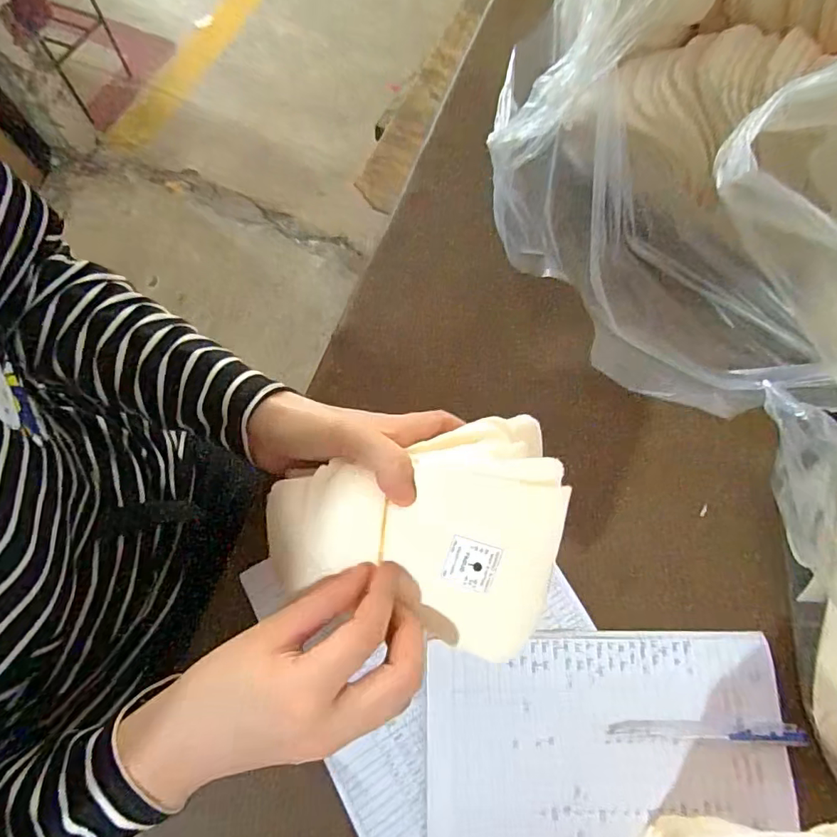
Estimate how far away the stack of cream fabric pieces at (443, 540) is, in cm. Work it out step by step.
Edges: (266, 534), (562, 534)
Physical size ~ 17.5 cm
Size in pixels = 562 - 266 = 296 px
Focal length ~ 510 px
Depth = focal length * physical size / size in pixels = 510 * 17.5 / 296 = 30.2 cm
